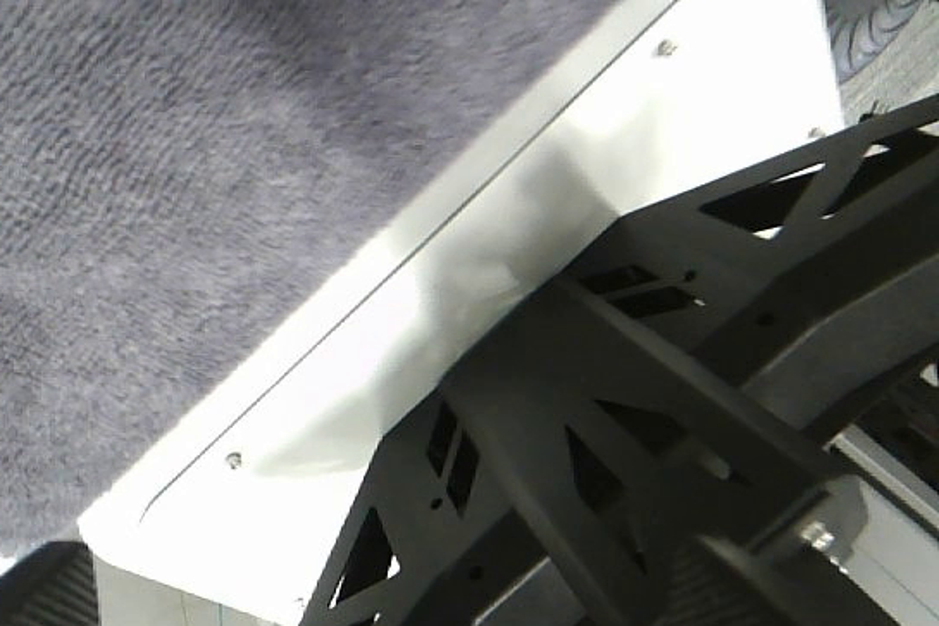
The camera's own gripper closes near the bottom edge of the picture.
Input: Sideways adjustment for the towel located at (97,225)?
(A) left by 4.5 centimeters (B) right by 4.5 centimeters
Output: (A) left by 4.5 centimeters
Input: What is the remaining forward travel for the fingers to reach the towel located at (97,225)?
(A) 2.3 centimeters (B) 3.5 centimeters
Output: (B) 3.5 centimeters
